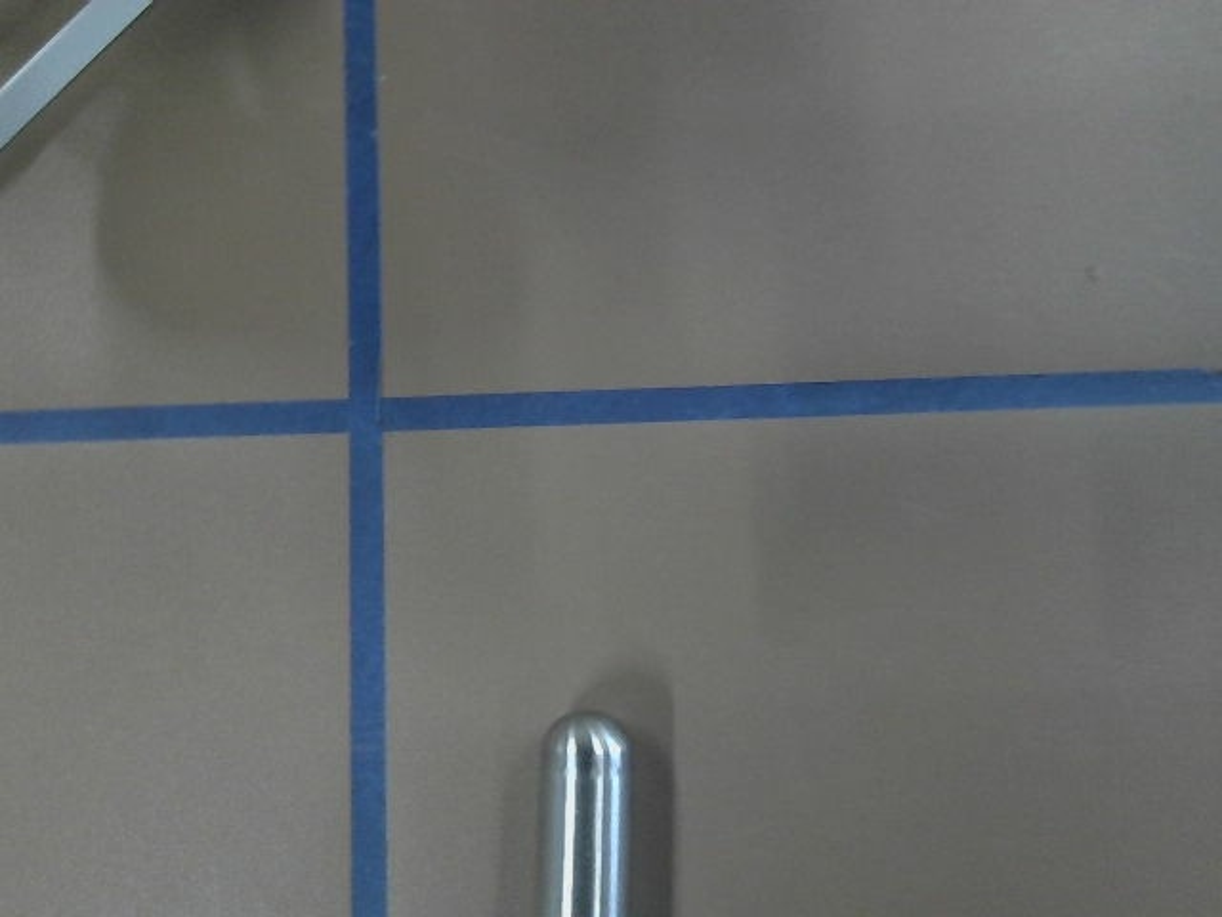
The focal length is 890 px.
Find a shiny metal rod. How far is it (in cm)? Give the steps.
Position in the image: (587, 763)
Edge pixels: (542, 814), (626, 816)
Apparent size = √((626 − 542)² + (816 − 814)²) = 84 px
True size ≈ 2.2 cm
Distance = focal length × true size ÷ apparent size = 890 × 2.2 ÷ 84 = 23.3 cm
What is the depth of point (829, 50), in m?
0.255
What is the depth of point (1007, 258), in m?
0.247
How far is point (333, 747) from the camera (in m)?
0.244
